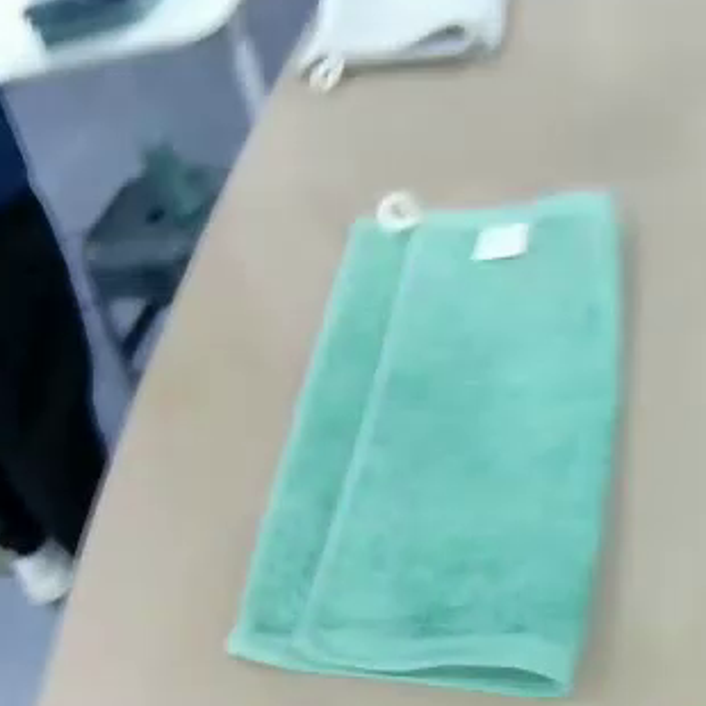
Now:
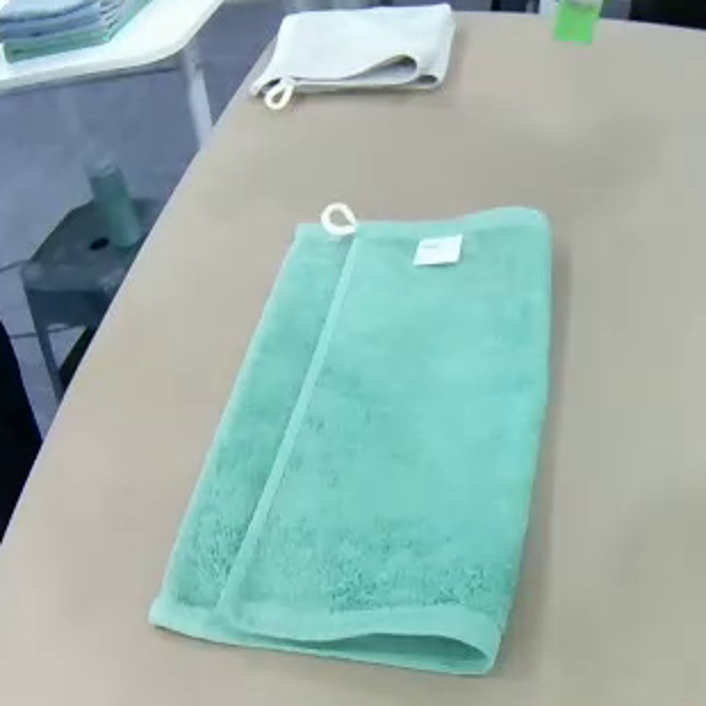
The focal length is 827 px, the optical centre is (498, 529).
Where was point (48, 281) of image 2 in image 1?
[108, 257]
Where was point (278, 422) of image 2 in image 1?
[347, 437]
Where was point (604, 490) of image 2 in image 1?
[676, 501]
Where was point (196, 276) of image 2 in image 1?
[254, 280]
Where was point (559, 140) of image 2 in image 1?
[617, 110]
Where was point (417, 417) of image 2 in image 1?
[486, 428]
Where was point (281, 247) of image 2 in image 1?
[338, 244]
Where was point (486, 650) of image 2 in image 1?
[560, 678]
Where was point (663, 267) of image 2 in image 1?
out of view
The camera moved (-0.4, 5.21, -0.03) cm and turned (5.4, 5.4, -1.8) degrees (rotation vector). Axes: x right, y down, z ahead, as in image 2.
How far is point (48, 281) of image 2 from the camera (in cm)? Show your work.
Match in image 1: (108, 257)
Lens distortion: too large to triangulate
Estimated depth ≈ 126.6 cm
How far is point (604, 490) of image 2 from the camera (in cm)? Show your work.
Match in image 1: (676, 501)
Lens distortion: small
Corrected for the turn = (676, 501) rotated by (-5.4, -5.4, 1.8) degrees = (596, 583)
Parallax in y = 583 - 490 = 93 px
Pixels from centre = 583 - 529 = 54 px
Depth = (focal length · move down - pixels from centre · move ahead) / parallax = (827 · 5.21 - 54 · (-0.03)) / 93 = (4308.67 - (-1.62)) / 93 = 4310.29 / 93 = 46.3 cm
